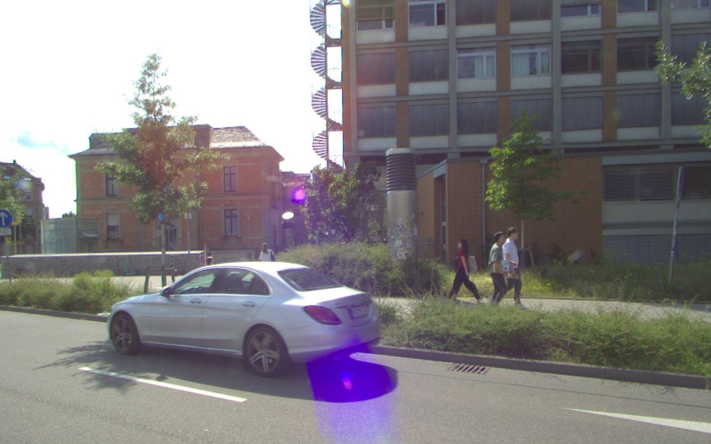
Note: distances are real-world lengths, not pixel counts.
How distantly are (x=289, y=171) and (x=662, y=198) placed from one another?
205ft

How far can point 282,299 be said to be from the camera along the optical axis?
5922 mm

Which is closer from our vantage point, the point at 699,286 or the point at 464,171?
the point at 699,286

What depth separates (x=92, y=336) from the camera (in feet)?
28.8

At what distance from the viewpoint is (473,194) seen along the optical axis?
70.2 ft

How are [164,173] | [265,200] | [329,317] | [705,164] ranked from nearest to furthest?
1. [329,317]
2. [164,173]
3. [705,164]
4. [265,200]

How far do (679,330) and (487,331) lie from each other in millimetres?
2404

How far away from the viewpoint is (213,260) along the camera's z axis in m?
33.5

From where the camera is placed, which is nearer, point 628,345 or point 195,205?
point 628,345

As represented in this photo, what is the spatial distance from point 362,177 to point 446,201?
6911 mm

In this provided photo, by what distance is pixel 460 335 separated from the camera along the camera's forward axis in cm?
727

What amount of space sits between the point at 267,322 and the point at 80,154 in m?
48.8

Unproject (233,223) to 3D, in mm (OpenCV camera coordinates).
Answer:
(-12136, 87, 46010)

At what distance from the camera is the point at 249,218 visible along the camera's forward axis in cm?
3934

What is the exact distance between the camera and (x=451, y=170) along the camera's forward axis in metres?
21.6

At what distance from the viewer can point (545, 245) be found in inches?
829

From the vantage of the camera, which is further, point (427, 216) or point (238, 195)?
point (238, 195)

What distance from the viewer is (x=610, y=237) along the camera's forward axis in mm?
21008

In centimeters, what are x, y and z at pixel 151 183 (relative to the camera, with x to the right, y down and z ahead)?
(-489, -89, 1106)

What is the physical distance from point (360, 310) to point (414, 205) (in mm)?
9217

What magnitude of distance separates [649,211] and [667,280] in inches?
368

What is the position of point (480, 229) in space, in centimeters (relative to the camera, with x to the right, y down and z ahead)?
(543, 34, 2129)

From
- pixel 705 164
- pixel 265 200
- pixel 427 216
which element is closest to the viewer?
pixel 705 164
